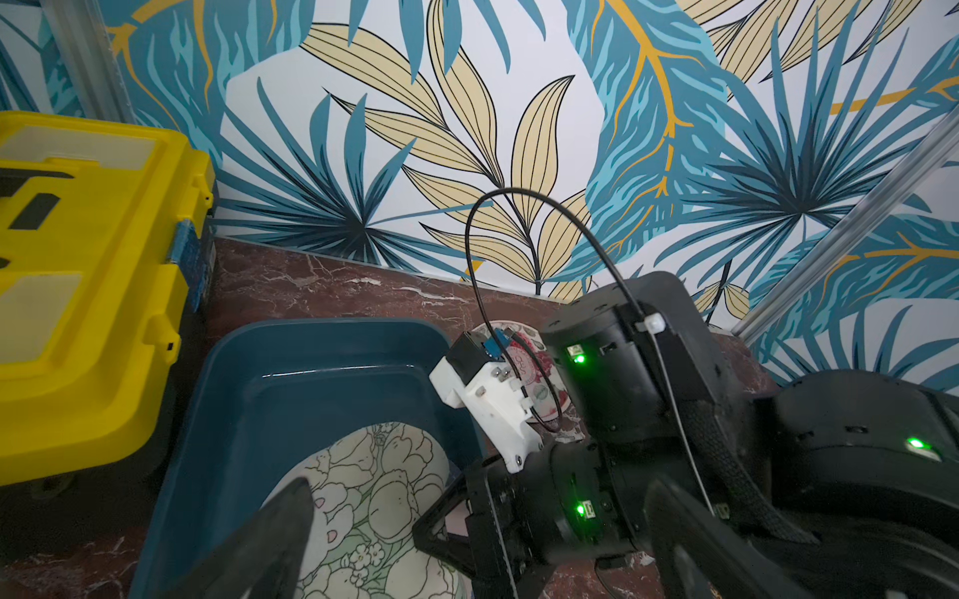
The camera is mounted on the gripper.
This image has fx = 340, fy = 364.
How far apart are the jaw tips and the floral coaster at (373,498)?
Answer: Roughly 28.2 cm.
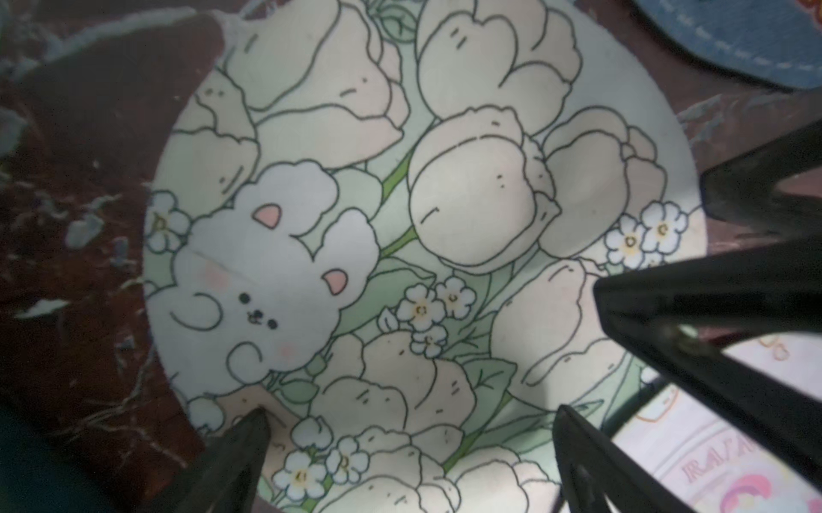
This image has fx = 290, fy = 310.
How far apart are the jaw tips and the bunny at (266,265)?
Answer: Roughly 6.5 cm.
